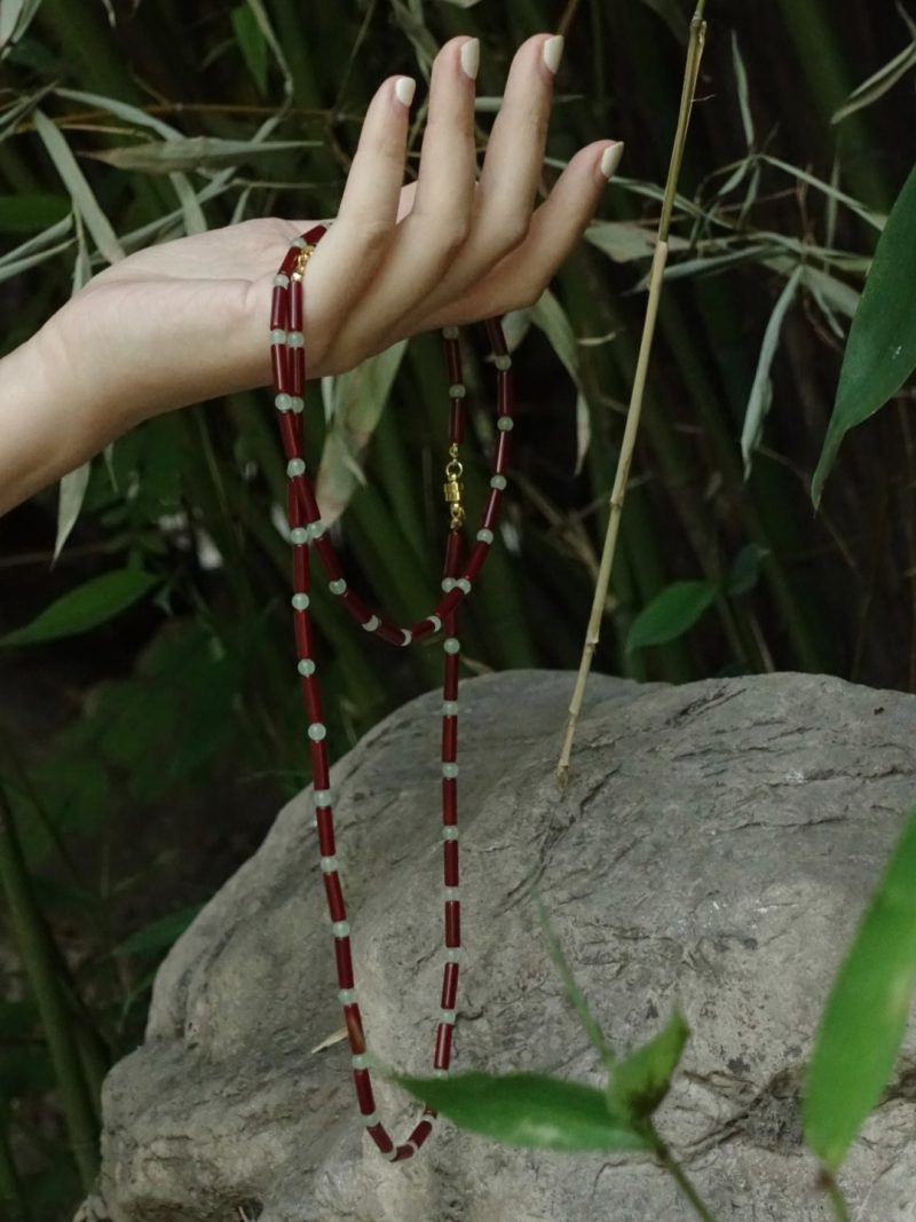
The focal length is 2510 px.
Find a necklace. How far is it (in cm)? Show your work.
Location: (395, 636)
Endpoints: (322, 225), (402, 1156)
Size in pixels = √((402 - 322)² + (1156 - 225)²) = 934 px
Physical size ≈ 29.0 cm
Distance = focal length × physical size / size in pixels = 2510 × 29.0 / 934 = 77.9 cm
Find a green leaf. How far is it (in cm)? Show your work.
Location: (528, 1110)
Endpoints: (396, 1078), (647, 1138)
Size in pixels = √((647 - 396)² + (1138 - 1078)²) = 258 px
Physical size ≈ 6.0 cm
Distance = focal length × physical size / size in pixels = 2510 × 6.0 / 258 = 58.4 cm
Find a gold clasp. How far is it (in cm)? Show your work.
Location: (455, 488)
Endpoints: (452, 442), (456, 529)
Size in pixels = √((456 - 452)² + (529 - 442)²) = 87 px
Physical size ≈ 2.8 cm
Distance = focal length × physical size / size in pixels = 2510 × 2.8 / 87 = 80.8 cm
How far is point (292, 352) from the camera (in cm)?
73.5
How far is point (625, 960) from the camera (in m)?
0.78
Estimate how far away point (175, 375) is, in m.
0.77
